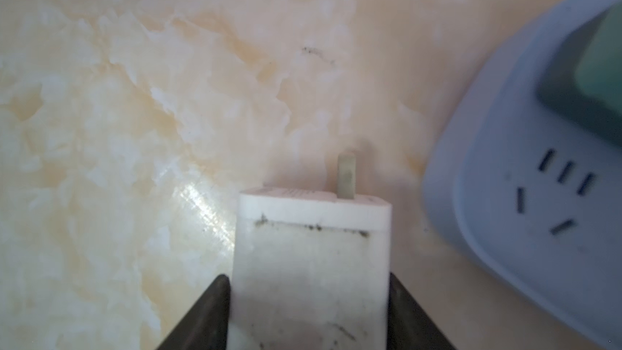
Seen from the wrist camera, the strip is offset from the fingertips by 0.080 metres to the right.
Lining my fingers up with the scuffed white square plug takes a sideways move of 0.002 metres to the right.
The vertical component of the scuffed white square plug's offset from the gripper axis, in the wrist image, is 0.021 metres up.
